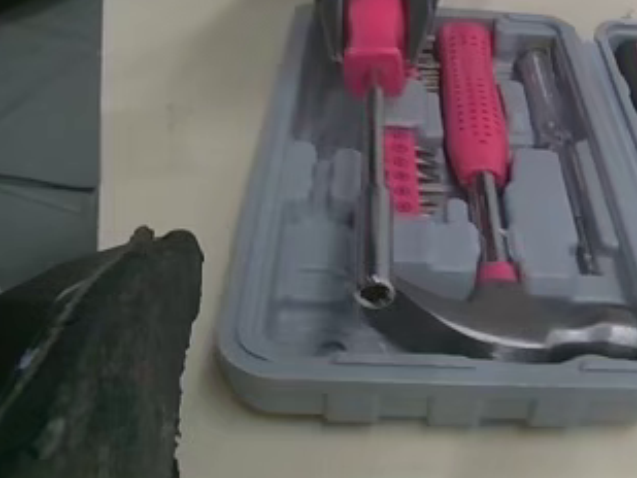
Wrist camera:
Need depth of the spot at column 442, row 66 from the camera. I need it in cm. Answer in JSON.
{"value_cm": 30.4}
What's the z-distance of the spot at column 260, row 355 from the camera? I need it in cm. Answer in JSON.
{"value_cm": 20.5}
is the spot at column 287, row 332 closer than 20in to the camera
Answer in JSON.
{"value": true}
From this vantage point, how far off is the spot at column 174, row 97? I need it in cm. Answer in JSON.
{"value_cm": 31.7}
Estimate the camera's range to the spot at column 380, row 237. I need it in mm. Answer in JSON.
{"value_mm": 212}
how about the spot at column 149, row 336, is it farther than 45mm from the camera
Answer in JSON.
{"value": true}
